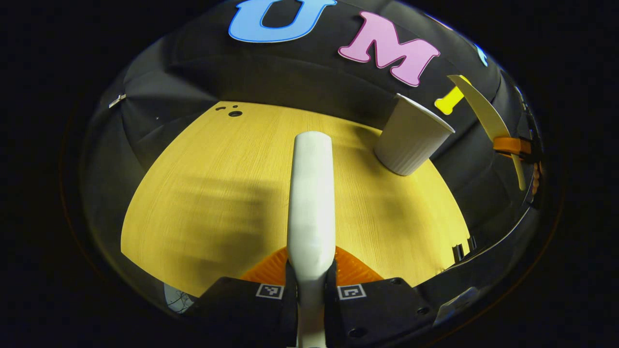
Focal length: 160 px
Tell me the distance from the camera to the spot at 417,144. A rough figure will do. 14 inches.
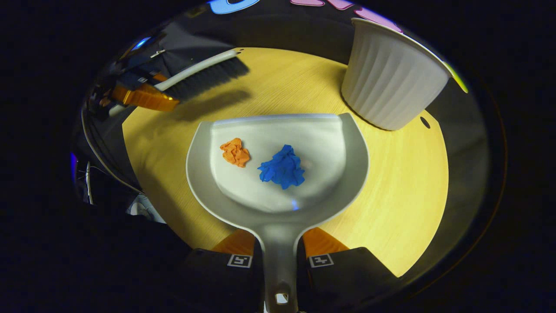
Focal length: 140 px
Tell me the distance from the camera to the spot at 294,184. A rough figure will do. 6 inches.
